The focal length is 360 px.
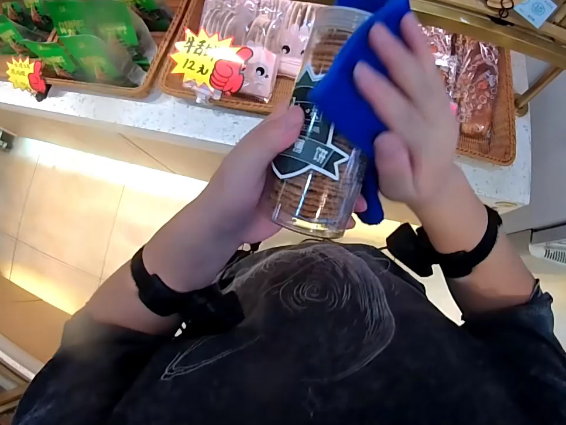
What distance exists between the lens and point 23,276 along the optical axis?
160.6 cm

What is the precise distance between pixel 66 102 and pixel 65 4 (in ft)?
0.93

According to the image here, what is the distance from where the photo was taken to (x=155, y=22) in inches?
31.29

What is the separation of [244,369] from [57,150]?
2155mm

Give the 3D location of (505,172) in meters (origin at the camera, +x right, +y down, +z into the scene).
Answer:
(0.514, -0.077, 0.716)

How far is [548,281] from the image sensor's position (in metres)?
1.08

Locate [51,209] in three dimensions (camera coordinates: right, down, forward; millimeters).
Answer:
(-1179, 22, 1576)

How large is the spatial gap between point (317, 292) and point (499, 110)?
2.105 ft

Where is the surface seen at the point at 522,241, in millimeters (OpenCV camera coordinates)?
(784, 121, 1001)

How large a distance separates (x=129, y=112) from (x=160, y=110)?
0.08 metres

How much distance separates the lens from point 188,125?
814mm

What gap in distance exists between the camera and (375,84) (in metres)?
0.19

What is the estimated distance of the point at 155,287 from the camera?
11.46 inches

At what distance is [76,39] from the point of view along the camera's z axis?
2.154 ft

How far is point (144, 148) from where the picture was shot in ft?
3.50

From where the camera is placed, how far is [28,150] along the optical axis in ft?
5.65

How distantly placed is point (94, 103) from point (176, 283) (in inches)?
31.41
